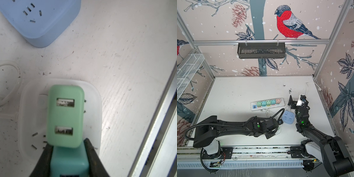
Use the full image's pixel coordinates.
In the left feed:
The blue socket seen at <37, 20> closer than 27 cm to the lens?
Yep.
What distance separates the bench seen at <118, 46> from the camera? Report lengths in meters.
Around 0.15 m.
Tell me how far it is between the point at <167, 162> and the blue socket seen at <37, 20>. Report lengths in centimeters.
Around 24 cm.
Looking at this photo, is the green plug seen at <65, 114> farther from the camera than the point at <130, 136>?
Nope.
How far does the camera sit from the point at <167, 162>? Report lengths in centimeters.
Around 16 cm.
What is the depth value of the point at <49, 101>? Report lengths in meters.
Around 0.07 m.
